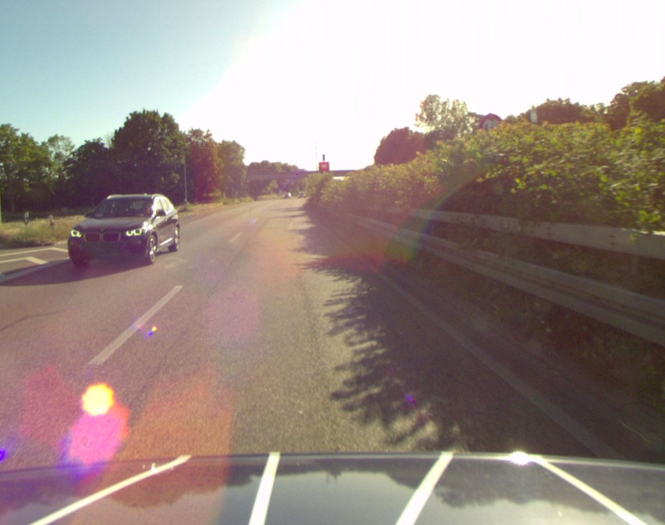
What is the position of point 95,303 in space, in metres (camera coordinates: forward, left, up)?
(7.86, 3.80, -0.64)

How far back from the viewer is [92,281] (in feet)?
32.3

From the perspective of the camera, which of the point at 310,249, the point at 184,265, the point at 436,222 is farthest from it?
the point at 310,249

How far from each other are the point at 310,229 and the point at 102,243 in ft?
39.0

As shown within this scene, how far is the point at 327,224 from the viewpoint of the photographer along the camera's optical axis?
82.3 feet

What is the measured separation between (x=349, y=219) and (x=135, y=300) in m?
10.1

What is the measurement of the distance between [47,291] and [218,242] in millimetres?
8574

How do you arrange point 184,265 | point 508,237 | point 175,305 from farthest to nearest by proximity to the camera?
point 184,265 → point 175,305 → point 508,237

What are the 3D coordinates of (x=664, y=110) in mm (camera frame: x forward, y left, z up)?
(57609, -35196, 16651)

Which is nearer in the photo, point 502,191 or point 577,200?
point 577,200

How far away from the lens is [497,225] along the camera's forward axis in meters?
6.78

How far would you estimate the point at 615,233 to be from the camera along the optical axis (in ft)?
15.1

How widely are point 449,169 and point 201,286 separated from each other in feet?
16.0

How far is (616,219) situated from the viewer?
187 inches

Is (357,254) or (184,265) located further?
(357,254)

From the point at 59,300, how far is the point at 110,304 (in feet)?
3.27

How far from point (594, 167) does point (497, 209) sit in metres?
1.37

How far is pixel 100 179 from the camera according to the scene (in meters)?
73.9

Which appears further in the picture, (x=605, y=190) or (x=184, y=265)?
(x=184, y=265)

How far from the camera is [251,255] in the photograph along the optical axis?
542 inches

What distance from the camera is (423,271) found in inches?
370

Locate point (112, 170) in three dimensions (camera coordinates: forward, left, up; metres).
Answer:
(74.69, 34.44, 14.21)

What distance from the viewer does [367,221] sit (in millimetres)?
15003
